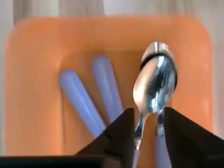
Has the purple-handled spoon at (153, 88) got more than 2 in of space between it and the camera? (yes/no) Yes.
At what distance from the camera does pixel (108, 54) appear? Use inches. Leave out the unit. 7.0
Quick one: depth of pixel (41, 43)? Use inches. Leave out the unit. 5.5
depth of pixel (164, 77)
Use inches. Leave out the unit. 5.2
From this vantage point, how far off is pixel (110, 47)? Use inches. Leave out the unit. 6.8
